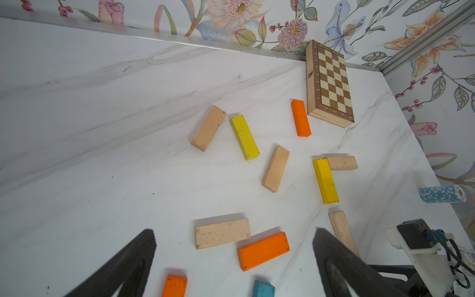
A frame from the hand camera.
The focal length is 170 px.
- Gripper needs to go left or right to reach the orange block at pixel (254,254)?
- Right
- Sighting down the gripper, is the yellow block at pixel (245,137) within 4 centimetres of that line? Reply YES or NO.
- NO
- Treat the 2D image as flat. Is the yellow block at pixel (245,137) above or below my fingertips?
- Above
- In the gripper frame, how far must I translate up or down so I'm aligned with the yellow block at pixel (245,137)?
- Down by 5.1 centimetres
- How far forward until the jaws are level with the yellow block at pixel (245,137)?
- 24.2 centimetres
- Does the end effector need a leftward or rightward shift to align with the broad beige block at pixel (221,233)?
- Left
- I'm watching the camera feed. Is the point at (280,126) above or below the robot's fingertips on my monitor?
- Above
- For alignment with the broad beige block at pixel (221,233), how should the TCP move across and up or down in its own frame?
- Left by 2.1 centimetres / down by 14.6 centimetres
